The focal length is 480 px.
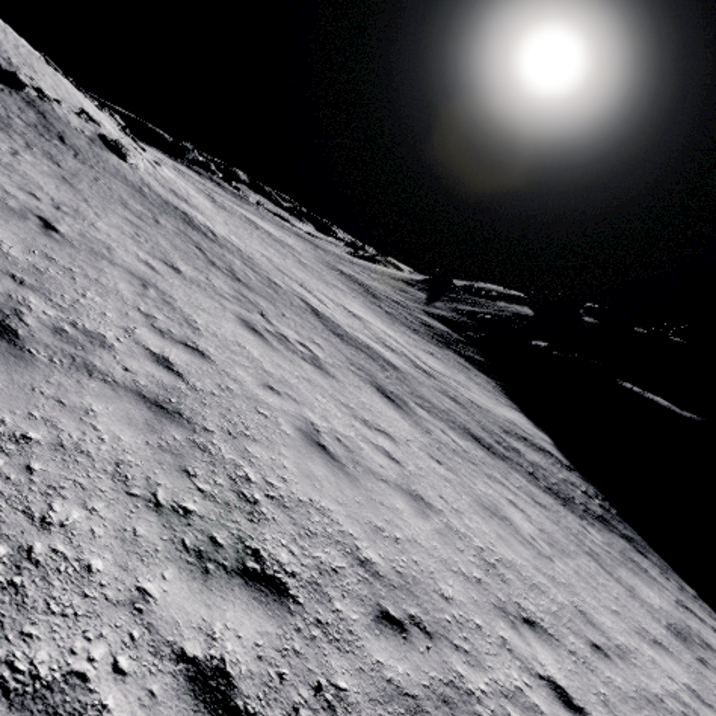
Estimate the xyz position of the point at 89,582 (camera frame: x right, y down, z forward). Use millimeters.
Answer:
(-1638, 1363, 3003)

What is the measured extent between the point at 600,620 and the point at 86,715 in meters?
7.96

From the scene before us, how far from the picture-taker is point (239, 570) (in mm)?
3897

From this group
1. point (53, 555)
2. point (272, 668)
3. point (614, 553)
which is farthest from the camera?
point (614, 553)

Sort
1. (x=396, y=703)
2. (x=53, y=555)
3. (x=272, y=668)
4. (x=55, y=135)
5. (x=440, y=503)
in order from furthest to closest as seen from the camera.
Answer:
1. (x=55, y=135)
2. (x=440, y=503)
3. (x=396, y=703)
4. (x=272, y=668)
5. (x=53, y=555)

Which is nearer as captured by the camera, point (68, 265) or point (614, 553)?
point (68, 265)

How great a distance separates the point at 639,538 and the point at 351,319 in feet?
43.7

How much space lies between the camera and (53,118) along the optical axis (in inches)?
611

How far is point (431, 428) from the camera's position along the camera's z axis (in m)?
12.6

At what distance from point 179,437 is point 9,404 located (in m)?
1.53

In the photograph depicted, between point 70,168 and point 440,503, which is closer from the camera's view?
point 440,503

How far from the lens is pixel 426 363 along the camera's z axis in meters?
24.0

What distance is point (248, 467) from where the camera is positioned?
208 inches

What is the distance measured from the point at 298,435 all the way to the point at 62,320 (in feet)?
10.8

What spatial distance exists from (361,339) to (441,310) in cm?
2670

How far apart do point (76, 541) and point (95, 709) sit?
3.43 ft

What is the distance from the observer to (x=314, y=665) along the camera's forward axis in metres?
3.57

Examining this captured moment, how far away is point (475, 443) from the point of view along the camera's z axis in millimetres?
14489

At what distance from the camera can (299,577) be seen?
428 cm

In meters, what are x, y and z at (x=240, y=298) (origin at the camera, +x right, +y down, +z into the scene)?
(-2.94, -1.52, 12.02)

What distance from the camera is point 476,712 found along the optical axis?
167 inches

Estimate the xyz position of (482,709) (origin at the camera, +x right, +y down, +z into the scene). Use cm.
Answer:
(106, 299, 433)

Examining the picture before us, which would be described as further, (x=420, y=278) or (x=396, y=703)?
(x=420, y=278)
